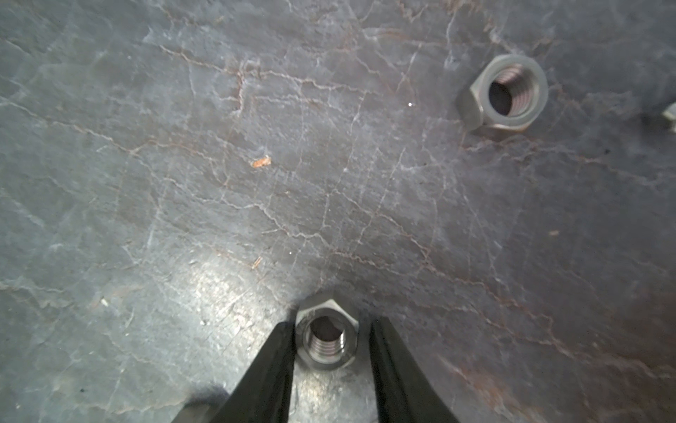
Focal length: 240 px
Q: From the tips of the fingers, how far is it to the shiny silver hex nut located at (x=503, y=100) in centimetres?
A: 11.2 centimeters.
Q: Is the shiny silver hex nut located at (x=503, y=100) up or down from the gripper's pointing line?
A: Up.
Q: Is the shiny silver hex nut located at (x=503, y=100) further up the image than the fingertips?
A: Yes.
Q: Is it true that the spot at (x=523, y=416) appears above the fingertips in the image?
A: No.
